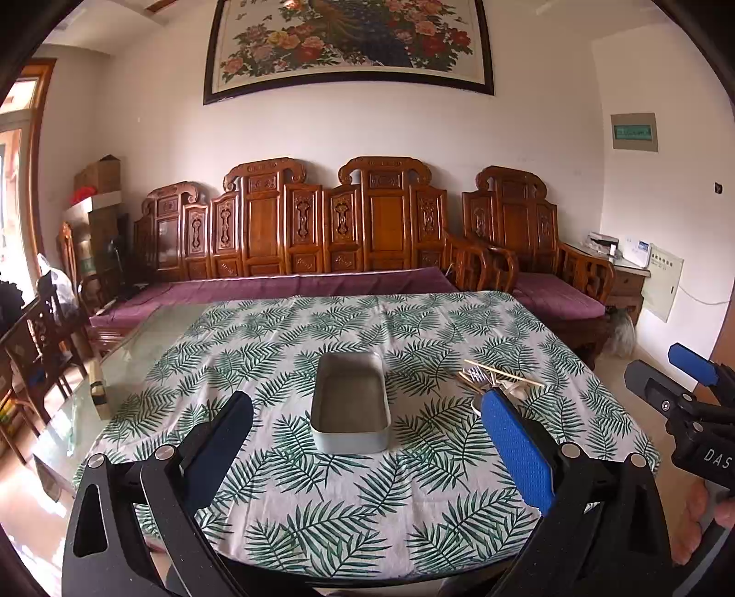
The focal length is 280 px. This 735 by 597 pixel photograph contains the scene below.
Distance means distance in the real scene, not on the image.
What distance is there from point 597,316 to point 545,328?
0.681 meters

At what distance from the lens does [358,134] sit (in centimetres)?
137.6

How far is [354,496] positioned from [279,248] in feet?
4.661

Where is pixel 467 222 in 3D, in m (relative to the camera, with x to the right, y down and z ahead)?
(0.584, -0.524, 1.519)

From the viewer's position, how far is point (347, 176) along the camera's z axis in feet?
4.727

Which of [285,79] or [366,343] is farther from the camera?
[285,79]

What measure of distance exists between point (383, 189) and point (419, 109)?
21.99 inches

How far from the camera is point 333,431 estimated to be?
1.442 ft

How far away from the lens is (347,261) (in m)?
1.547

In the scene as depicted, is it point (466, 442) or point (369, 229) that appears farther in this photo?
point (369, 229)

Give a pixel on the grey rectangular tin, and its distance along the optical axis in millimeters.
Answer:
[349, 404], 495 millimeters

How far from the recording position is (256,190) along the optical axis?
1436 millimetres

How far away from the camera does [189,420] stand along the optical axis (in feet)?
1.413

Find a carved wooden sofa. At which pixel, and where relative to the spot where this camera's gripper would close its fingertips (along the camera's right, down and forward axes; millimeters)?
(321,225), offset (-254, -516, 1370)

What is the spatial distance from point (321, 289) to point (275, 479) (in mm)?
1027

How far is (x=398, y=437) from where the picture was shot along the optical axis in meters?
0.428

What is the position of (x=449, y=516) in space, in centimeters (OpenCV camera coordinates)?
(10.8, 26.9, 29.1)

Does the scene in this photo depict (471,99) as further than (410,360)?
Yes

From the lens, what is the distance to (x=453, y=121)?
4.381 ft
